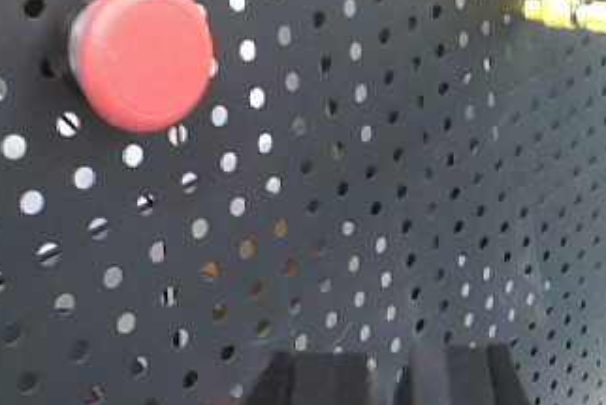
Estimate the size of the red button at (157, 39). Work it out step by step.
Actual size ≈ 3.9 cm
Opposite edges: (91, 106), (195, 2)
Apparent size = sqrt((195 - 91)^2 + (106 - 2)^2) = 147 px
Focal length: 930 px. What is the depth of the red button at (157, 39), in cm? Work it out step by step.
Depth = focal length * actual size / apparent size = 930 * 3.9 / 147 = 24.7 cm
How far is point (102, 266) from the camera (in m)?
0.26
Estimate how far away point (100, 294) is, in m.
0.26
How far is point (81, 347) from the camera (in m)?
0.26
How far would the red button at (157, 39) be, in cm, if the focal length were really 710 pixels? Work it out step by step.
Depth = focal length * actual size / apparent size = 710 * 3.9 / 147 = 18.8 cm
